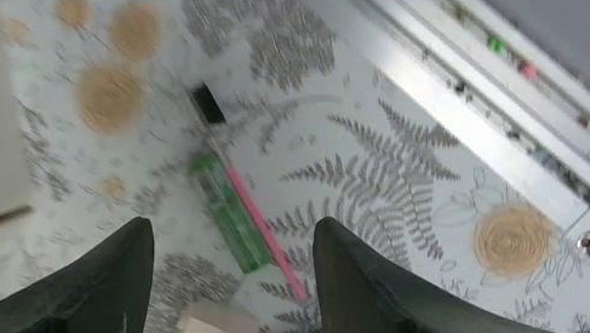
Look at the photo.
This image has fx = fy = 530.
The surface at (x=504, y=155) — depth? 30.8 cm
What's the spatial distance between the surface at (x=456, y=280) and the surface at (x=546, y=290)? 4.9 cm
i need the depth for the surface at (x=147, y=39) 28.7 cm
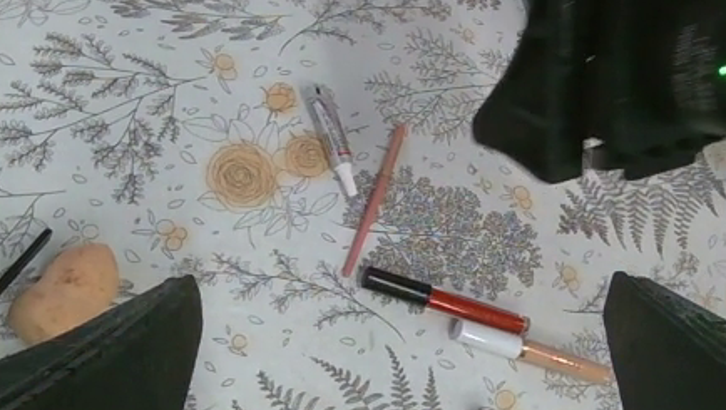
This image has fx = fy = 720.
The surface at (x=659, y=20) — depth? 25.7 cm
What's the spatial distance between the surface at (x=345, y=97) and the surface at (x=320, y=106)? 2.3 cm
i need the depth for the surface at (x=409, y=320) 41.4 cm
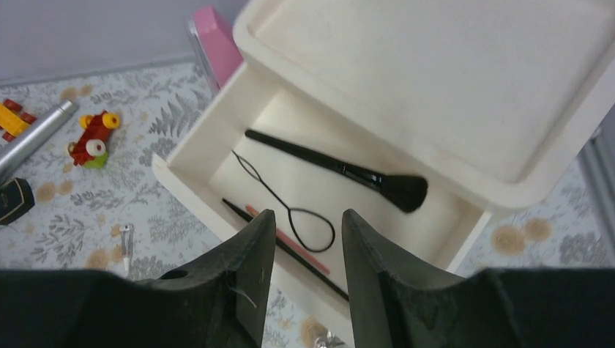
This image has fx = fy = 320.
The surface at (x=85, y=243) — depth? 52.0 cm
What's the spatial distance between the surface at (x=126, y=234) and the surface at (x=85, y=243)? 8.0 cm
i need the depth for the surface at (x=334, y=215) 30.0 cm
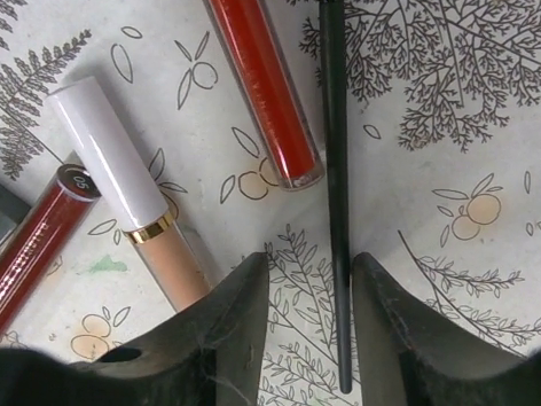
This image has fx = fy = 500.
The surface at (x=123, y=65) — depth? 12.9 cm
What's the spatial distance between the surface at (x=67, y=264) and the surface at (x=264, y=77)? 8.8 cm
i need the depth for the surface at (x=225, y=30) 11.5 cm
